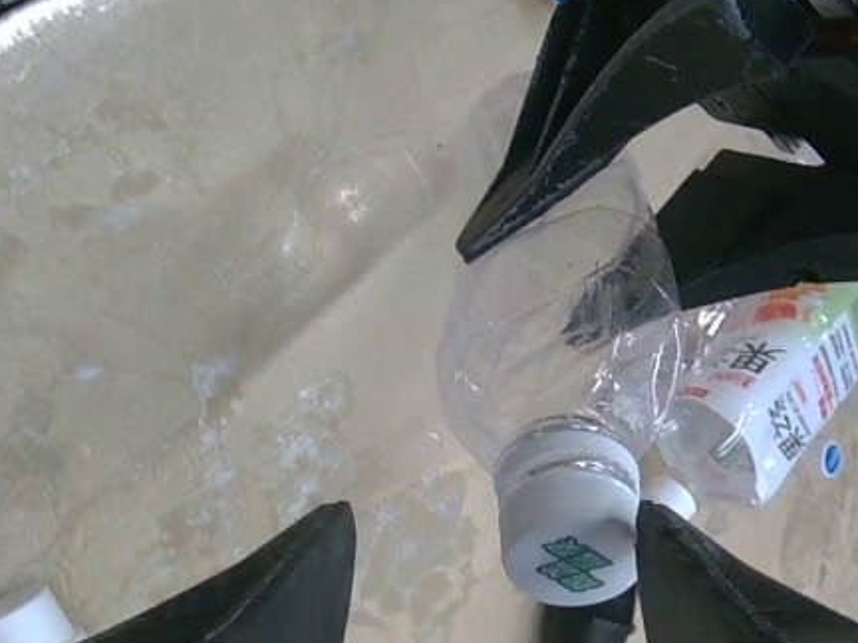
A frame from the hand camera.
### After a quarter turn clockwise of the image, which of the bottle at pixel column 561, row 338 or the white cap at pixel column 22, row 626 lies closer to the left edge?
The white cap.

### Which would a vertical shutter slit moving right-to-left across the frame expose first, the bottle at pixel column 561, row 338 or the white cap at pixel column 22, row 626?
The bottle.

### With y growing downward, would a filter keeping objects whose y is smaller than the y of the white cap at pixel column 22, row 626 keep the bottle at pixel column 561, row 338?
Yes.

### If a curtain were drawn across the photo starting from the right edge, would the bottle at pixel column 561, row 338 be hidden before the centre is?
Yes.

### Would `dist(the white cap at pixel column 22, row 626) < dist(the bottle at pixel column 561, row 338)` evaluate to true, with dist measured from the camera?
No.

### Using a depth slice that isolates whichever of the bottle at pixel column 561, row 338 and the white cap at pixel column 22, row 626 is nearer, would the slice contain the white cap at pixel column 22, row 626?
No.

